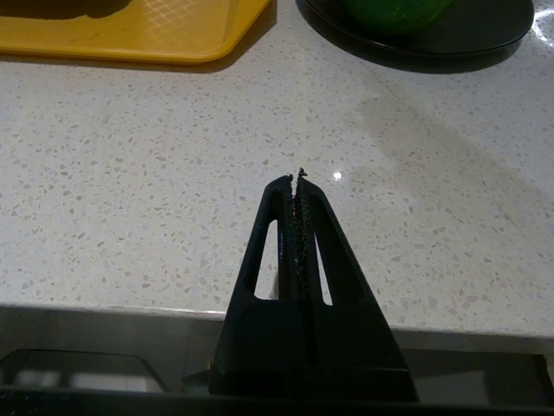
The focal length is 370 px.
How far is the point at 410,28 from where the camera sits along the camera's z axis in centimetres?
27.7

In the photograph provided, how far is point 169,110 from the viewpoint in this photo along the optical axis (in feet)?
0.802

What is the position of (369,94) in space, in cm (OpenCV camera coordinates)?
(6.6, -8.1, 27.0)

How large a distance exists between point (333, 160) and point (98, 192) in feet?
0.459

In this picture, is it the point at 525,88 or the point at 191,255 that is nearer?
the point at 191,255

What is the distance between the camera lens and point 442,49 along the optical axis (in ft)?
0.913

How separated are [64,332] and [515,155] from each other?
0.289m

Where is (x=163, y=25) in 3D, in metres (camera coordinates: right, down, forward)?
(-0.092, -0.146, 0.293)

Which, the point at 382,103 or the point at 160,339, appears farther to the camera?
the point at 382,103

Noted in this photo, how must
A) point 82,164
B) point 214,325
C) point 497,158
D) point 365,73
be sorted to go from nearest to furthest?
1. point 214,325
2. point 82,164
3. point 497,158
4. point 365,73

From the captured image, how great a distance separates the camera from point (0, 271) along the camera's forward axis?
17.5 centimetres

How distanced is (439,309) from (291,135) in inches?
5.20

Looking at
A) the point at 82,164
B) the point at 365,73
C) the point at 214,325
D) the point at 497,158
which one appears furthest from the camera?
the point at 365,73

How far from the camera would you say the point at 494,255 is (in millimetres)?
207

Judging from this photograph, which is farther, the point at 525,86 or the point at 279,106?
the point at 525,86

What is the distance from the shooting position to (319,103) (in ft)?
0.856

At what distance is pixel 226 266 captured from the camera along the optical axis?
18.9 centimetres

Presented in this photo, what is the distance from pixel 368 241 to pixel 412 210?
3.6cm

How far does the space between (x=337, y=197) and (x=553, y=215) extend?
12.8 centimetres

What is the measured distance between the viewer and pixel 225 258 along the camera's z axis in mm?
191

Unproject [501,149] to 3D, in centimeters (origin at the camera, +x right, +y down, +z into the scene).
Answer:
(14.8, -3.8, 25.1)

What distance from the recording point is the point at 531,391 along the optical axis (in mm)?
214

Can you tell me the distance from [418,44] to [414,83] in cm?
3.0
